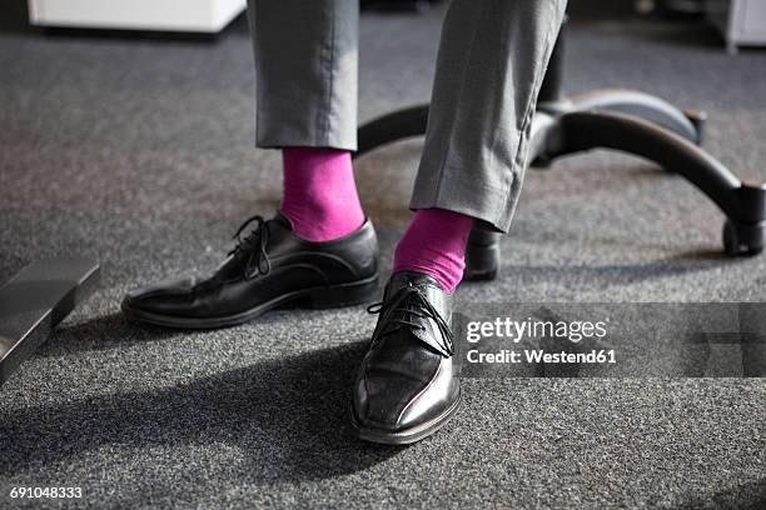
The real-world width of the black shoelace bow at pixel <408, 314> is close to 8 centimeters.
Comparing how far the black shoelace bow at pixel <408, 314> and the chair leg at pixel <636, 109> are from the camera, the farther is the chair leg.
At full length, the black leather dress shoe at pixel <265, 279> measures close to 28 centimeters.
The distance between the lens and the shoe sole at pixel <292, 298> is 172 centimeters.
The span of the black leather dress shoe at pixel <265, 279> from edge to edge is 10 centimeters.
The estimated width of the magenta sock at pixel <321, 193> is 8 centimeters.
